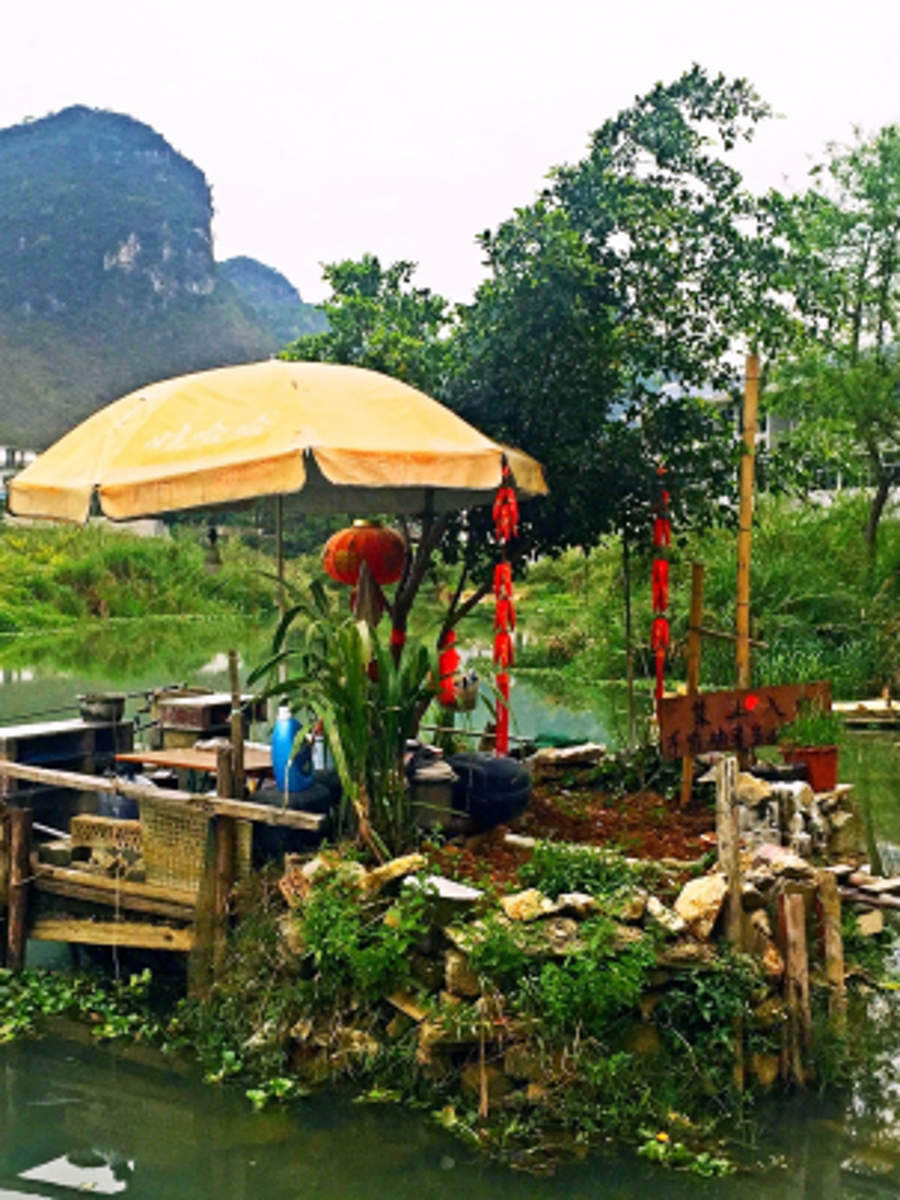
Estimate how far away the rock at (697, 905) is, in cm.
593.8
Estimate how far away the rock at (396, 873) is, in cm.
607.8
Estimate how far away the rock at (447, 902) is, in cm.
595.1
